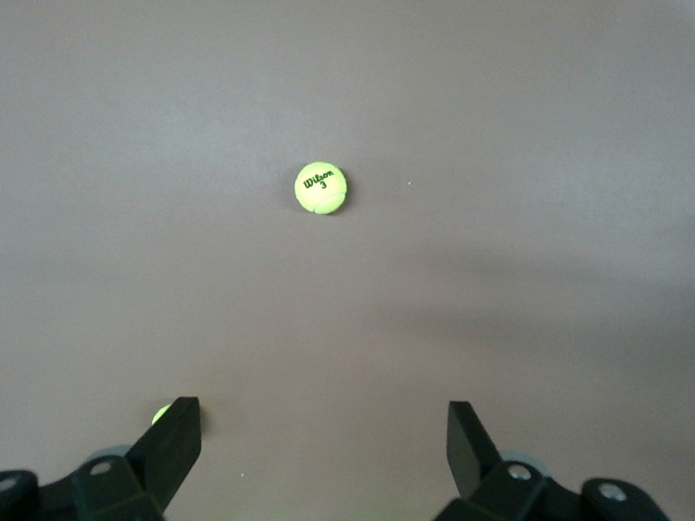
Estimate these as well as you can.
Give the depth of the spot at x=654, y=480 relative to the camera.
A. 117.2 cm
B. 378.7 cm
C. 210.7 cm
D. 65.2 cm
D. 65.2 cm
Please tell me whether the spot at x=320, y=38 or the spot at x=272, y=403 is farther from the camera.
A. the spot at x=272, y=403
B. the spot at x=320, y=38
A. the spot at x=272, y=403
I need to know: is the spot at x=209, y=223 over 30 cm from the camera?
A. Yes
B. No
A. Yes
